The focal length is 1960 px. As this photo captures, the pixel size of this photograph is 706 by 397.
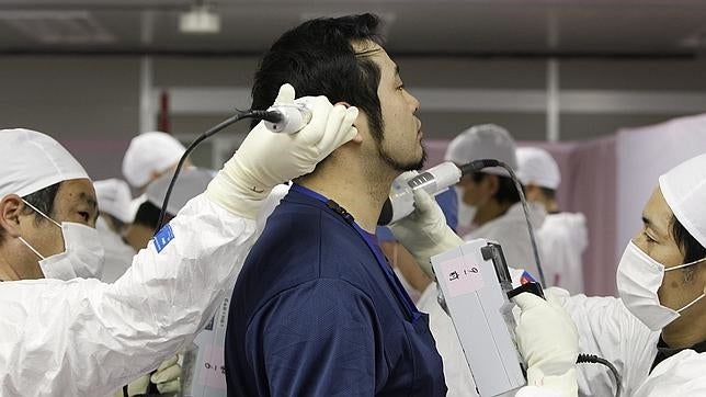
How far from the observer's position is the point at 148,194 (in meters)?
5.26

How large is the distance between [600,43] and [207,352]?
5.81 m

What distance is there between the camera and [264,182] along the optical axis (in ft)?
8.31

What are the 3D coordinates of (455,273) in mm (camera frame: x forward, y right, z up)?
(2957, 155, -113)

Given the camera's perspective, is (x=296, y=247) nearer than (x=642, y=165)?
Yes

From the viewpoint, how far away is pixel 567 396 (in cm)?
282

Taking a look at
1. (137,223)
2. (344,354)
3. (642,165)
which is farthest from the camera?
(642,165)

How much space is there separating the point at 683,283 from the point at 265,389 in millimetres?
811

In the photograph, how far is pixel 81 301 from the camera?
9.14 ft

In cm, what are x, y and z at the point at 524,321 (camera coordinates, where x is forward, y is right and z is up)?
(289, 25, -18)

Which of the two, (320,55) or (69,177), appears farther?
(69,177)

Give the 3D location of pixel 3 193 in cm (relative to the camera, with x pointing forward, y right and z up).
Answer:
(327, -58, 1)

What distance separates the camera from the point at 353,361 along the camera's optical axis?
2.49 m

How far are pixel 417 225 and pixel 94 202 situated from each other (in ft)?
1.95

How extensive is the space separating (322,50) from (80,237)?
2.50 feet

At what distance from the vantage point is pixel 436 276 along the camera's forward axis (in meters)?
3.00

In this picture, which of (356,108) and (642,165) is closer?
(356,108)

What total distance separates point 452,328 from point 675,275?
935 mm

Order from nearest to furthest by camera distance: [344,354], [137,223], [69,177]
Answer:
1. [344,354]
2. [69,177]
3. [137,223]

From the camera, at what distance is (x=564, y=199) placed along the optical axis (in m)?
8.86

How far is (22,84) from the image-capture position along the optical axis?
946cm

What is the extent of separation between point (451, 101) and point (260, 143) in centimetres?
717

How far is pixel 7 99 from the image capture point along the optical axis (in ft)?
31.0
